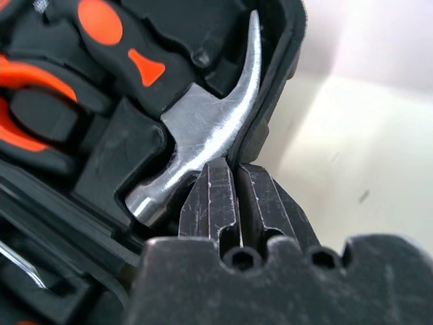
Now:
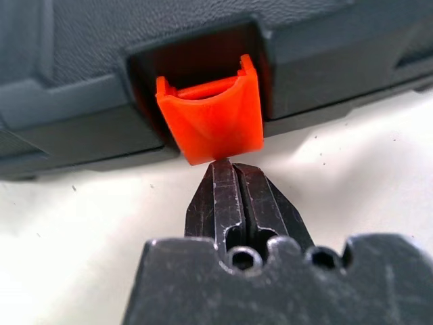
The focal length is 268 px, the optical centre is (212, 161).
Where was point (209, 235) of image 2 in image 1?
on the gripper
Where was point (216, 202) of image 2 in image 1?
on the gripper
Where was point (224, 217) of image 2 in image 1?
on the gripper
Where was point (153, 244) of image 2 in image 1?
on the gripper
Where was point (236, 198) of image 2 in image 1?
on the gripper
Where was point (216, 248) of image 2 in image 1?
on the gripper
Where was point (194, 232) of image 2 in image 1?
on the gripper
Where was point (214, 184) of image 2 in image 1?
on the gripper
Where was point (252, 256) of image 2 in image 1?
on the gripper
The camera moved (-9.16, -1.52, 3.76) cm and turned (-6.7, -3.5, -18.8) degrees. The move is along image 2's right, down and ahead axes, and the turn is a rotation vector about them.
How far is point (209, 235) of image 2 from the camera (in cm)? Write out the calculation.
Same point in image 1: it moves with the camera, so can't triangulate
Depth by eye ~ 6.2 cm
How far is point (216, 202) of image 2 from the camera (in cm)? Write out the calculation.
Same point in image 1: it moves with the camera, so can't triangulate
Depth by eye ~ 7.0 cm
